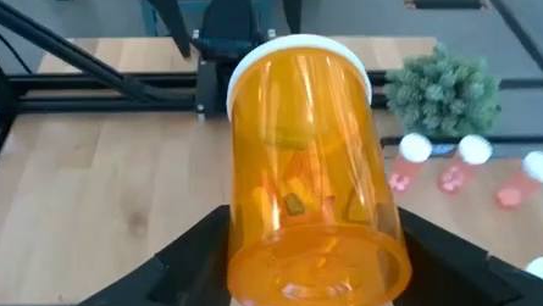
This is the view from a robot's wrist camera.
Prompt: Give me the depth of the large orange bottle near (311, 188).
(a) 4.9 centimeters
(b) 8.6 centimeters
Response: b

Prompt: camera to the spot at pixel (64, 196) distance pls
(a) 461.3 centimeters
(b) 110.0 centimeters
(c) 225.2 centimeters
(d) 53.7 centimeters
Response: d

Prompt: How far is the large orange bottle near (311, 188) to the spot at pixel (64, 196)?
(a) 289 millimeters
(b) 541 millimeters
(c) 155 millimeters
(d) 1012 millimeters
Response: b

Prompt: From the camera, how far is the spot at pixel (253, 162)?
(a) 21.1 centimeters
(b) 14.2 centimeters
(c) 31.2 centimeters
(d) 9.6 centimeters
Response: d

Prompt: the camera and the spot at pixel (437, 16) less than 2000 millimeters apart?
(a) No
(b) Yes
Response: a

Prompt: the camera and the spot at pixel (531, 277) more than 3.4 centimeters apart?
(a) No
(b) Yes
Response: b

